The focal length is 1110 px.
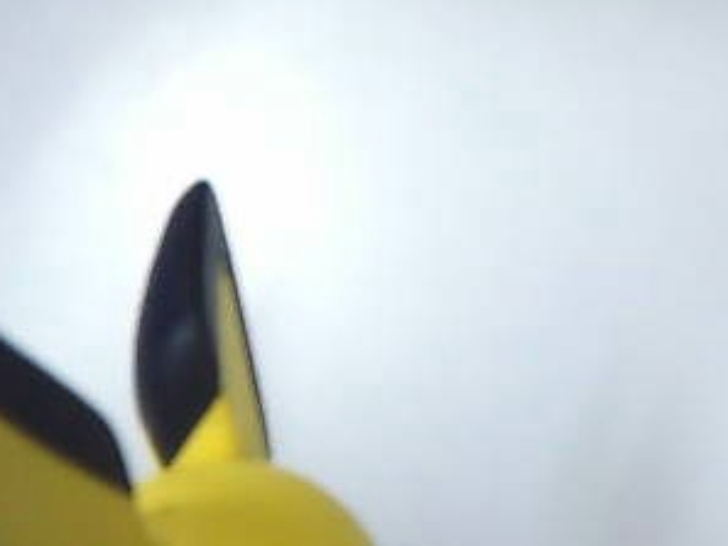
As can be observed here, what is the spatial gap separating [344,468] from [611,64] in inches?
3.16

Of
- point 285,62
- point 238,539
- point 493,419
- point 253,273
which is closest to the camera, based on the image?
point 238,539

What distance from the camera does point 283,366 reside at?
0.16 meters

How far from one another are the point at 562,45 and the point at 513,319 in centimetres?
5.4

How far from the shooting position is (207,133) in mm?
187

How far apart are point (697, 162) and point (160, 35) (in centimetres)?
9.7

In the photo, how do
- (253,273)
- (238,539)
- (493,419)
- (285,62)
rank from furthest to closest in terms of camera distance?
(285,62) → (253,273) → (493,419) → (238,539)

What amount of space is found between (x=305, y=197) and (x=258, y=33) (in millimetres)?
39

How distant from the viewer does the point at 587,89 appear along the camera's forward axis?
17.9 centimetres

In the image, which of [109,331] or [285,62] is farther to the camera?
[285,62]

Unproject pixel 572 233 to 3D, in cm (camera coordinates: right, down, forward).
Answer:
(3.0, -0.6, 16.3)

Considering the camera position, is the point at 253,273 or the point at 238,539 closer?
the point at 238,539

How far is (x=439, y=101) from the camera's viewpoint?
182mm

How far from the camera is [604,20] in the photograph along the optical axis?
18.7 centimetres

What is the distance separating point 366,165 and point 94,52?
2.35 inches

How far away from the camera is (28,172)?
188 millimetres

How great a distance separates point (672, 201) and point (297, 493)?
10.0cm

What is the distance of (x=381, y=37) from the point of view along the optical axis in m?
0.19

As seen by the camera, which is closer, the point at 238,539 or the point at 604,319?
the point at 238,539

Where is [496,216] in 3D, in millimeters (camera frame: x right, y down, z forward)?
(20, -8, 167)

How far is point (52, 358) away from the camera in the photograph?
6.52 inches

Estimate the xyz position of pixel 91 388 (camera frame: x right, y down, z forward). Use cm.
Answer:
(-3.9, 1.7, 16.1)

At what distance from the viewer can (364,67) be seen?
0.19 m
